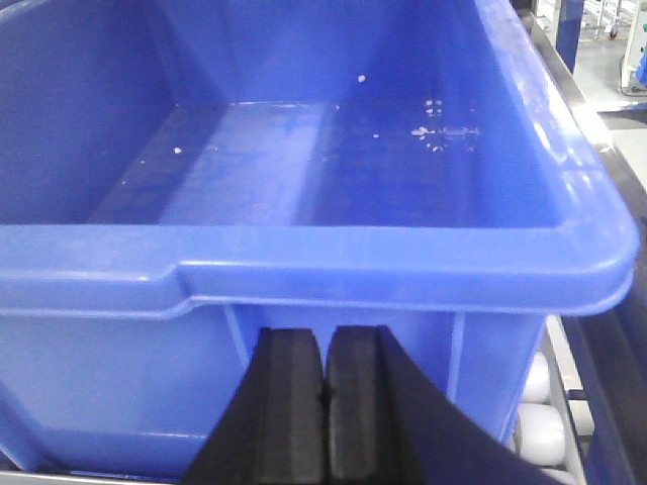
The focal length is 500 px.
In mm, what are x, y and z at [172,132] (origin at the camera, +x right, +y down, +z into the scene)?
(-168, -103, 559)

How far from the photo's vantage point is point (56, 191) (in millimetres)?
398

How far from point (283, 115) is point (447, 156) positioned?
0.200 m

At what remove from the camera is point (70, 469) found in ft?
0.785

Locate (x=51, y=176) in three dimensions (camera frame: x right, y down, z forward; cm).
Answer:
(-21.1, -3.8, 39.2)

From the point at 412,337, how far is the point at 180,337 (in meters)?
0.066

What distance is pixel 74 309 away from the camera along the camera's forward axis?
0.411ft

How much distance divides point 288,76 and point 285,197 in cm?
20.2

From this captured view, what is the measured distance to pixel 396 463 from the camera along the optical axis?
0.244 feet

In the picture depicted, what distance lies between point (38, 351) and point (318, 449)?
11.6cm

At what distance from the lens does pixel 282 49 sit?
0.562 m

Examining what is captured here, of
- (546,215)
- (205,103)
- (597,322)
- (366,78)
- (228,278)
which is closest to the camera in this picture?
(228,278)

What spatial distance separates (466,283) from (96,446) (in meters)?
0.169

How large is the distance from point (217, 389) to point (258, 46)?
478mm

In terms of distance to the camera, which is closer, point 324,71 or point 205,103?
point 324,71

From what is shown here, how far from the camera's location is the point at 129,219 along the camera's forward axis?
43.5cm

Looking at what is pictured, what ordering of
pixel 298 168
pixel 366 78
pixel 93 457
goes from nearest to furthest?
pixel 93 457 < pixel 298 168 < pixel 366 78

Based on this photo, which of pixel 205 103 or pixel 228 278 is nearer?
pixel 228 278

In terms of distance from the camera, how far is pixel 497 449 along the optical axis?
0.071 metres

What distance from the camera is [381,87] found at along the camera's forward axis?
1.881ft

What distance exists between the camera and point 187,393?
162 mm

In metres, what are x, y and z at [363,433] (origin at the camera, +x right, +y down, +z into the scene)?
(0.006, 0.034, 0.081)
